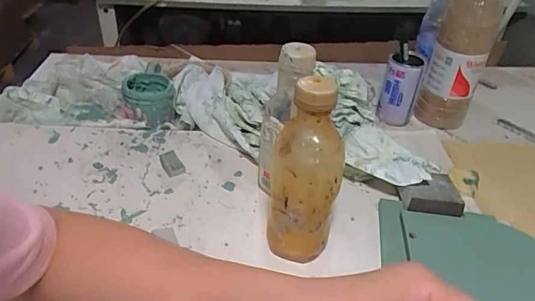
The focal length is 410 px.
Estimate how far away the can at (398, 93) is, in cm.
73.4
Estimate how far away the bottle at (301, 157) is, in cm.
42.6
